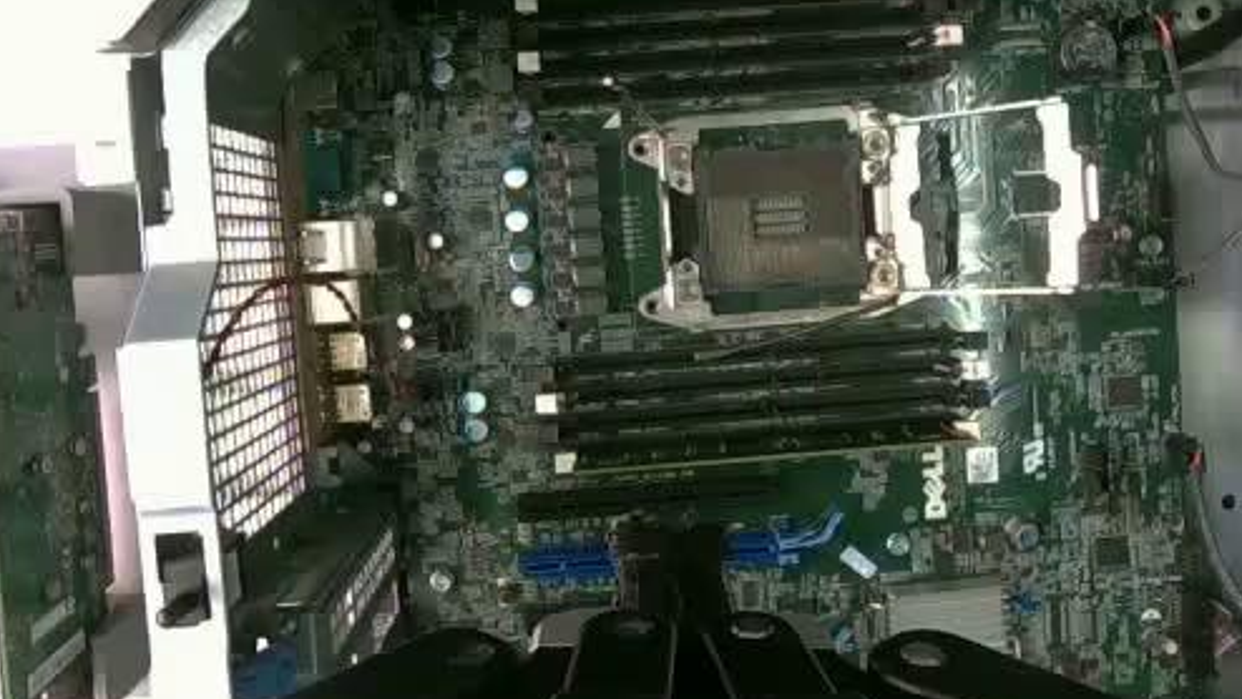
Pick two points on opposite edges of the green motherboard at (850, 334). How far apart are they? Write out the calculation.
True size ≈ 30.1 cm
Edges: (319, 356), (1171, 322)
Apparent size = √((1171 − 319)² + (356 − 322)²) = 853 px
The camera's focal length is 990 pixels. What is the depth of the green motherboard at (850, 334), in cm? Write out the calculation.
Depth = focal length × true size ÷ apparent size = 990 × 30.1 ÷ 853 = 34.9 cm
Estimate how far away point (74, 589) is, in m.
0.33
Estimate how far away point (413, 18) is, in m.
0.35
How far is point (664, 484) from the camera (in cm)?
35.2
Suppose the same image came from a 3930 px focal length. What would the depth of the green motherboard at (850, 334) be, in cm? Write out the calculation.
Depth = focal length × true size ÷ apparent size = 3930 × 30.1 ÷ 853 = 138.7 cm
